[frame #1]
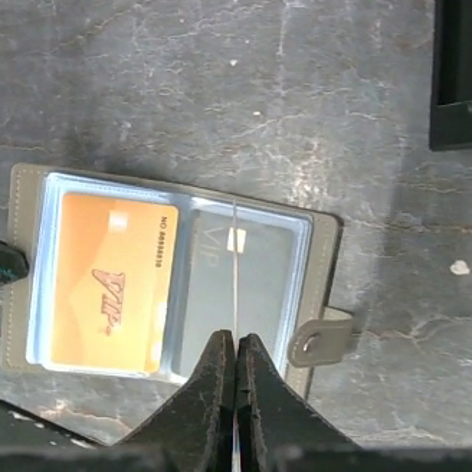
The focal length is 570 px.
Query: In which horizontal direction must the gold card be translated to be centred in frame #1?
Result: right
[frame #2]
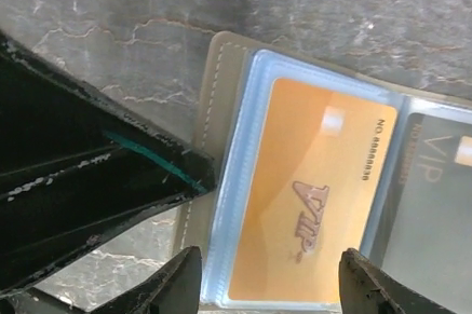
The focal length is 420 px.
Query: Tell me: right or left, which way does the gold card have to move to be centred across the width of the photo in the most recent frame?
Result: left
